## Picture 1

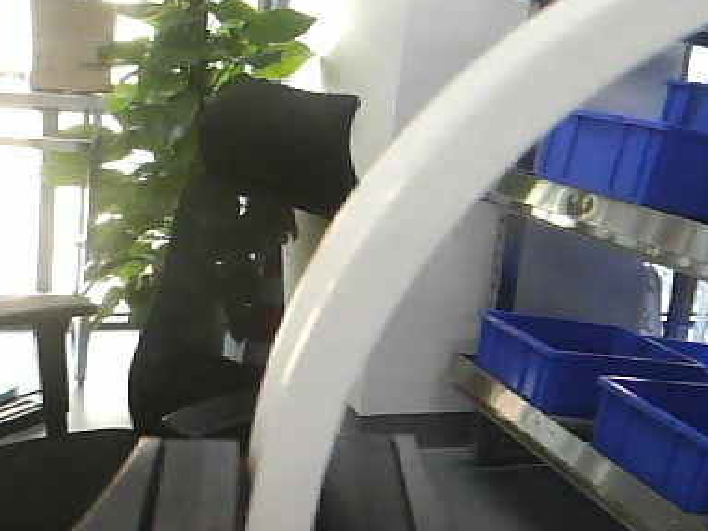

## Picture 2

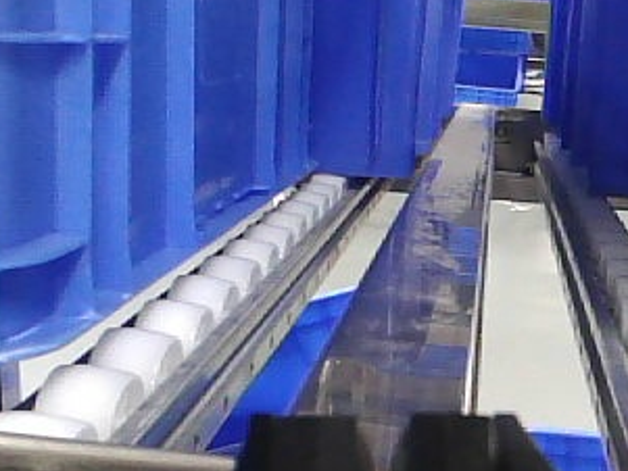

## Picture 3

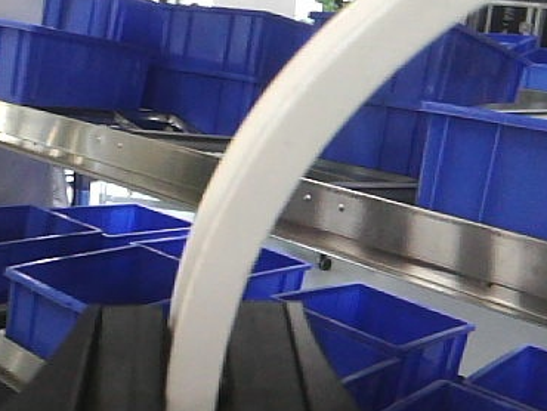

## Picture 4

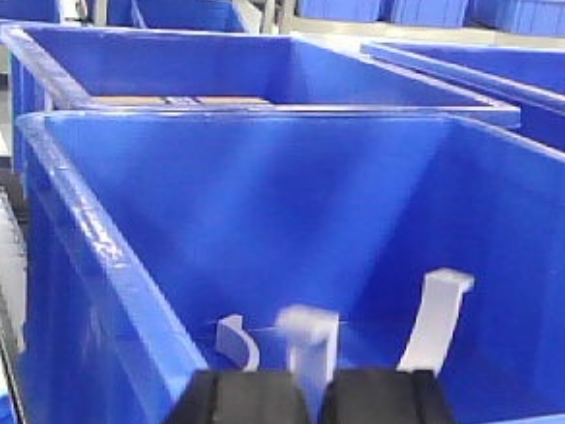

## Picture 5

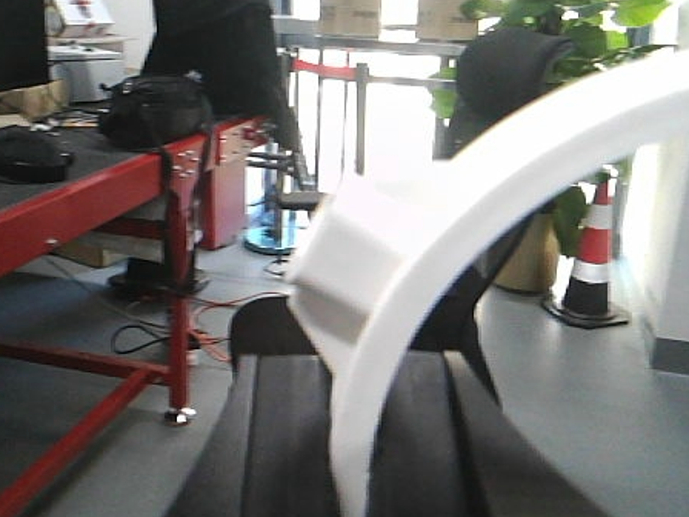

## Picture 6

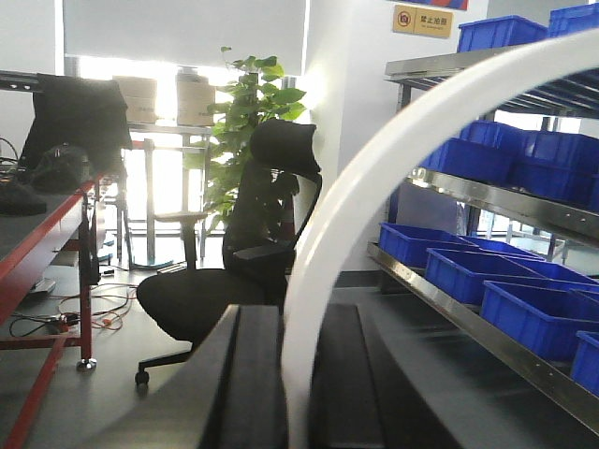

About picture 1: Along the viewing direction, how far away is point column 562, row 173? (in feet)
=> The distance from the camera to point column 562, row 173 comes out to 6.8 ft.
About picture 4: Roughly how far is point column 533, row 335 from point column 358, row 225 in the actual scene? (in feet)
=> The Euclidean distance from point column 533, row 335 to point column 358, row 225 measures 0.5 ft.
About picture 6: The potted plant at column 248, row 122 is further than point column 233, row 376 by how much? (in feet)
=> Depth-wise, the potted plant at column 248, row 122 exceeds point column 233, row 376 by 9.5 ft.
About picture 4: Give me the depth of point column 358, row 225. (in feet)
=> The range from the camera to point column 358, row 225 is 2.3 ft.
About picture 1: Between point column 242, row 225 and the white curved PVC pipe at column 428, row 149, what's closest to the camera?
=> In the depth comparison of point column 242, row 225 and the white curved PVC pipe at column 428, row 149, the closer one is the white curved PVC pipe at column 428, row 149.
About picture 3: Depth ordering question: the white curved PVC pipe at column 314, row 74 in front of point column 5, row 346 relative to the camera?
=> Yep
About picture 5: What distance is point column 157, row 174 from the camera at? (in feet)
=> The estimated depth of point column 157, row 174 from the camera is 6.0 ft.
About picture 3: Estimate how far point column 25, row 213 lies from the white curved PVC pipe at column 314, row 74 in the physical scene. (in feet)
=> distance from the white curved PVC pipe at column 314, row 74 to point column 25, row 213 is roughly 7.3 ft
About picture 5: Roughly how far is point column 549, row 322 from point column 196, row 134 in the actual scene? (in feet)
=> The vector from point column 549, row 322 to point column 196, row 134 has a length of 4.7 ft.
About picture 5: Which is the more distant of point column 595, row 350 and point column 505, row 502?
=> Between point column 595, row 350 and point column 505, row 502, the one lying at greater depth is point column 595, row 350.
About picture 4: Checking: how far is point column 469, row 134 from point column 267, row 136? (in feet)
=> The vector from point column 469, row 134 to point column 267, row 136 has a length of 0.5 ft.
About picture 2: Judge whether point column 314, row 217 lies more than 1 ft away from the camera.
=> Yep
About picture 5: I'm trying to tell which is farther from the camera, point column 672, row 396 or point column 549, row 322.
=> When point column 672, row 396 and point column 549, row 322 are compared by camera distance, the farther is point column 549, row 322.
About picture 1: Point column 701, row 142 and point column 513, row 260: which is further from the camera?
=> When point column 701, row 142 and point column 513, row 260 are compared by camera distance, the farther is point column 513, row 260.
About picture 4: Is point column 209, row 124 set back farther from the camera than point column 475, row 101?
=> Nope
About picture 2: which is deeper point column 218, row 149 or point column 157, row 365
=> Of point column 218, row 149 and point column 157, row 365, the camera is farther from point column 218, row 149.
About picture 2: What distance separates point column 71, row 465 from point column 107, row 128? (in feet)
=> The straight-line distance between point column 71, row 465 and point column 107, row 128 is 0.4 ft.
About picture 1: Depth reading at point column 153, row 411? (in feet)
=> The photo places point column 153, row 411 at a depth of 5.4 ft.
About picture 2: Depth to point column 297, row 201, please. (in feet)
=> Along the camera's viewing axis, point column 297, row 201 is 1.9 ft out.
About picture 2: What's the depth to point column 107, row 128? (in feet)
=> The depth of point column 107, row 128 is 1.0 ft.
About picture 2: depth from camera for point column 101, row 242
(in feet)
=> From the look of it, point column 101, row 242 is 1.0 ft from the camera.
